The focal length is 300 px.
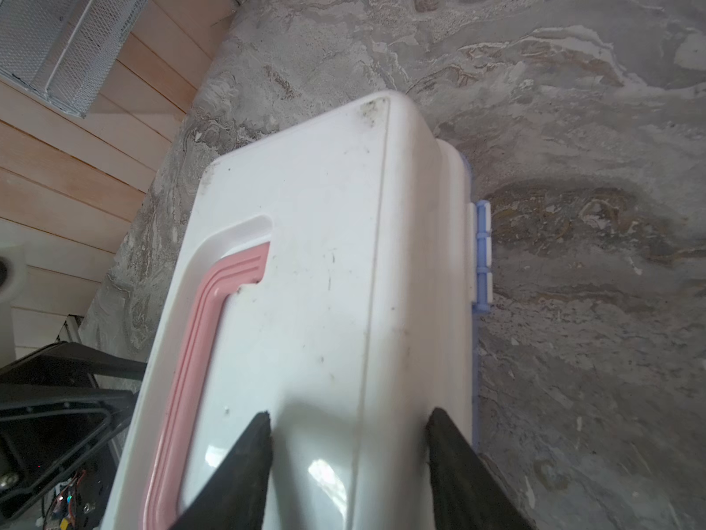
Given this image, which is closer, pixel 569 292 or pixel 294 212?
pixel 294 212

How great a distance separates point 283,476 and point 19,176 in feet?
2.33

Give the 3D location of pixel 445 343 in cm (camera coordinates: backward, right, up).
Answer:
(-10.8, 3.3, -2.6)

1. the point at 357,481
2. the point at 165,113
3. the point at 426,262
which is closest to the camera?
the point at 357,481

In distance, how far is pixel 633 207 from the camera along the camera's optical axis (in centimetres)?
17.0

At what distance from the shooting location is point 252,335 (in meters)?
0.11

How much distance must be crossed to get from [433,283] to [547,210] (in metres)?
0.13

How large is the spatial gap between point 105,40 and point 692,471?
72.7 centimetres

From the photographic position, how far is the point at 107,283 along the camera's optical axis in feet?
1.74

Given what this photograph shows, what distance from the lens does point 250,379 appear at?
0.11 m

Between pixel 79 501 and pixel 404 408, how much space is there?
1.622ft

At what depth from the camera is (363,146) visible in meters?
0.11

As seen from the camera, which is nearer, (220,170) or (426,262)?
(426,262)

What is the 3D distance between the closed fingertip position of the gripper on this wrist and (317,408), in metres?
0.01

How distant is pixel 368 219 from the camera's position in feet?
0.33

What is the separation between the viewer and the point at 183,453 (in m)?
0.12

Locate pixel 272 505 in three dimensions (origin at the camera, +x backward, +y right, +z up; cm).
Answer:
(-8.9, -2.4, -6.7)

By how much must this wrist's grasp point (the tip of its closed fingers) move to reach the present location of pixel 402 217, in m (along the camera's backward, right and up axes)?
(-0.002, 0.021, 0.064)

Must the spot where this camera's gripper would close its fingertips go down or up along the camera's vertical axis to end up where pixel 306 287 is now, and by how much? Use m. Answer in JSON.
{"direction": "up", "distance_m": 0.041}

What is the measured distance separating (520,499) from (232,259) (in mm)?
187

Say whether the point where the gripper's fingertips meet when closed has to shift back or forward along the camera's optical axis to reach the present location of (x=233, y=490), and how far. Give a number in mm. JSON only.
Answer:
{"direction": "back", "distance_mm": 30}

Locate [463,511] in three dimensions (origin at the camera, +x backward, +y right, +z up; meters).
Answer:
(-0.067, 0.024, -0.051)

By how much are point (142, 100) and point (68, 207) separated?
244 mm

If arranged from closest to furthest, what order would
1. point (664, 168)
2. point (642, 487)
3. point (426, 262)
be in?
point (426, 262) → point (642, 487) → point (664, 168)

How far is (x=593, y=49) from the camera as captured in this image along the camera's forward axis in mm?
206

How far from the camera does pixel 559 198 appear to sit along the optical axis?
19.0cm
